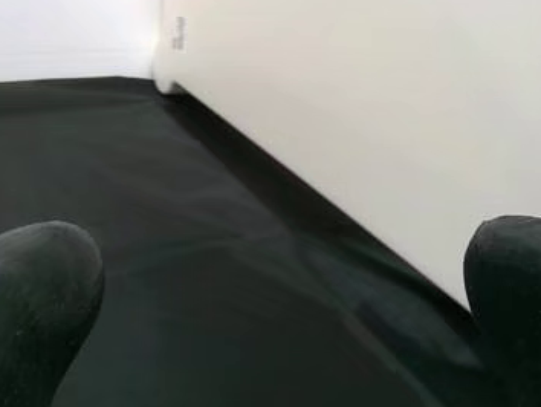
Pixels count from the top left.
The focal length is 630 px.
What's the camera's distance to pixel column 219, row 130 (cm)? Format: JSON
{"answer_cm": 52.6}
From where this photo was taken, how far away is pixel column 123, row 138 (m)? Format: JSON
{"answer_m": 0.487}
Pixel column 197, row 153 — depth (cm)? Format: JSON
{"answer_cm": 48.2}
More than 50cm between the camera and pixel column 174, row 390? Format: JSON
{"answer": false}
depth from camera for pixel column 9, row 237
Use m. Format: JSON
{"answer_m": 0.085}
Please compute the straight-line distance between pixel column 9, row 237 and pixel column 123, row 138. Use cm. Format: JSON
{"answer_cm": 41.4}
